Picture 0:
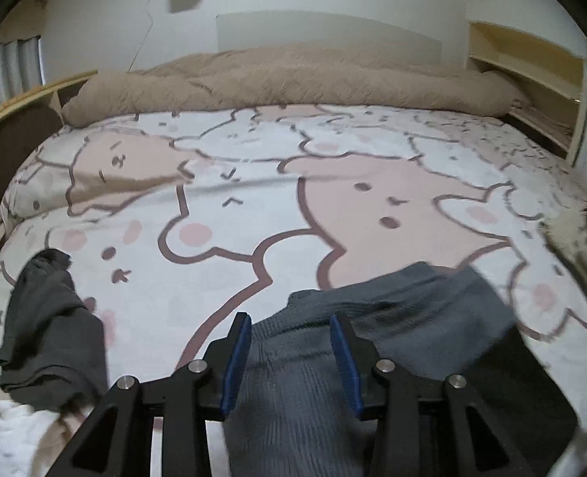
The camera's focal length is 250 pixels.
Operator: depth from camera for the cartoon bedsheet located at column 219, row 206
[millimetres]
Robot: 316
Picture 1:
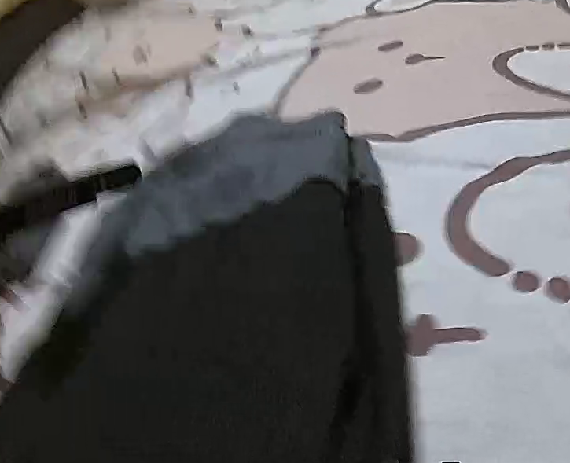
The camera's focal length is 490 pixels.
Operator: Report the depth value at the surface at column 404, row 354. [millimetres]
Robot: 167
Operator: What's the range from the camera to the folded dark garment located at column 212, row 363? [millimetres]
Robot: 184
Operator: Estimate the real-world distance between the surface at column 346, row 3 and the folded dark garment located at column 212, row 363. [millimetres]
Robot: 562
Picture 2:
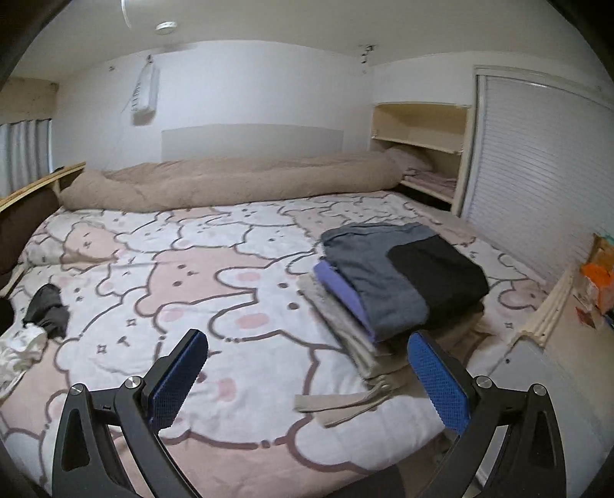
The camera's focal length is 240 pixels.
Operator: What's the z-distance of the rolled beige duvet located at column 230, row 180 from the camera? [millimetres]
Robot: 1026
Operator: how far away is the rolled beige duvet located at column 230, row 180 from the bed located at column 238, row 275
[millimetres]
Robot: 655
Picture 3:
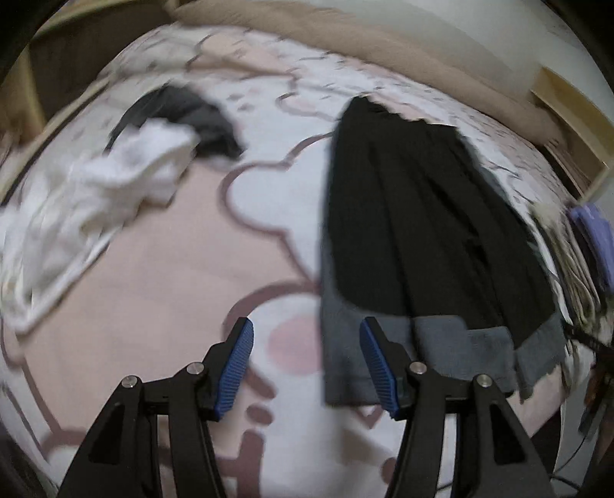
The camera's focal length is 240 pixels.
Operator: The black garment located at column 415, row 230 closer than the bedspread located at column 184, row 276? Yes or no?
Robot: No.
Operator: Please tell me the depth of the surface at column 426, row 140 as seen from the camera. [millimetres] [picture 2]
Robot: 1358
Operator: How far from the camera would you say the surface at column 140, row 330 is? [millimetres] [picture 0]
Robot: 181
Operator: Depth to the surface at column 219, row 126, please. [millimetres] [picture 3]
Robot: 223
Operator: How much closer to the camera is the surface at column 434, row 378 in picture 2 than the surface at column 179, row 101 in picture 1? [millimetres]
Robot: 505
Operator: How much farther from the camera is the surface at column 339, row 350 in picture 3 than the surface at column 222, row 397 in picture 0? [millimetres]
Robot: 85
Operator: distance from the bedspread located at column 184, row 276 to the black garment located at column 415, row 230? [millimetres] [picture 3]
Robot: 210
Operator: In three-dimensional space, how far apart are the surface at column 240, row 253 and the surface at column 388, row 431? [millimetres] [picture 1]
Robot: 113
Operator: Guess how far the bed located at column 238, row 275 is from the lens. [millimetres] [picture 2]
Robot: 569
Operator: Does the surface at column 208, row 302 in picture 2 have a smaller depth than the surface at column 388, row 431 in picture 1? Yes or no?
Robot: No.
